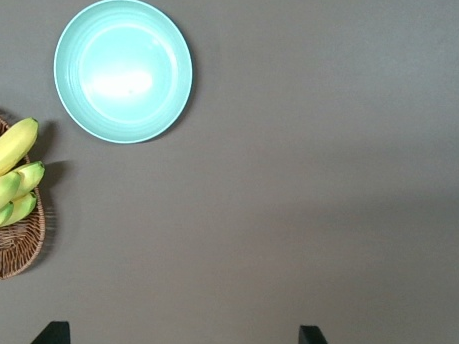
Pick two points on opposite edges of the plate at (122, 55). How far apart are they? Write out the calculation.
Real size ≈ 19.7 cm
Edge pixels: (54, 70), (192, 70)
Apparent size = 192 − 54 = 138 px
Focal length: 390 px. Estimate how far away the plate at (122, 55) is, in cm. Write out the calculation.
Distance from the camera = focal length × real size / apparent size = 390 × 19.7 / 138 = 55.7 cm
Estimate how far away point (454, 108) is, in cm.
56.9
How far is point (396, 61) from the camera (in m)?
0.556
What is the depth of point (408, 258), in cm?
62.2
